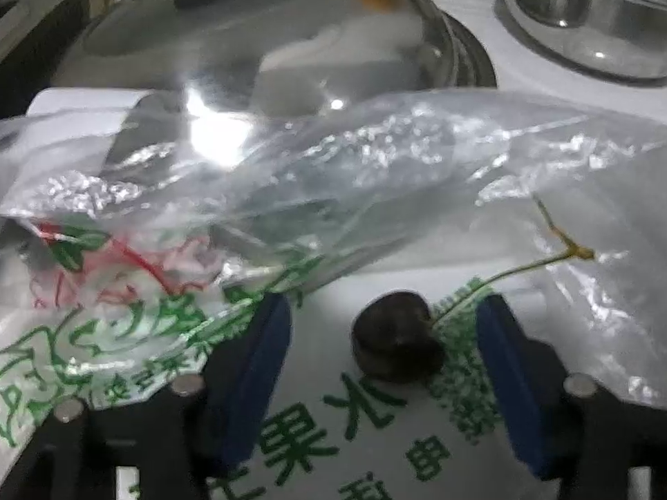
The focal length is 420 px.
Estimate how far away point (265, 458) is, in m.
0.108
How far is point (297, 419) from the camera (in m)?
0.117
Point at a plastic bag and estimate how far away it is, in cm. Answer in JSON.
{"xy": [85, 255], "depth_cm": 11.0}
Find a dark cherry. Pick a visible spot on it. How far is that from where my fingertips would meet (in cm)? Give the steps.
Where the fingertips would meet: at (379, 308), depth ≈ 13.1 cm
Dark cherry: at (396, 345), depth ≈ 11.3 cm
Forward = object depth - fingertip depth = 11.3 - 13.1 = -1.8 cm
Right of the fingertips ≈ 0.5 cm
Down from the fingertips ≈ 0.6 cm
Straight-line distance = √(forward² + right² + down²) = √((-1.8)² + 0.5² + 0.6²) = 2.0 cm
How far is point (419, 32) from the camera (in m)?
0.221
